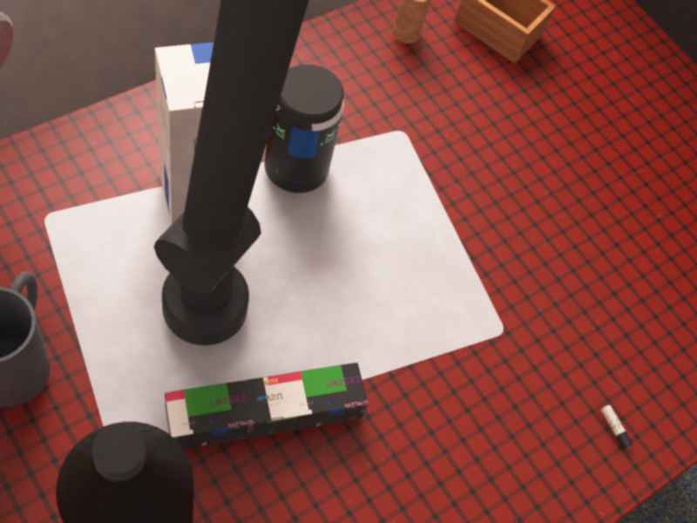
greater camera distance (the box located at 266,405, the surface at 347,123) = the surface at 347,123
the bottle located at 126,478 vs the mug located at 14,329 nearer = the bottle
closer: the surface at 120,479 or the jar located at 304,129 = the surface at 120,479
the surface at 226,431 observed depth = 845 mm
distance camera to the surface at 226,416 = 845 mm
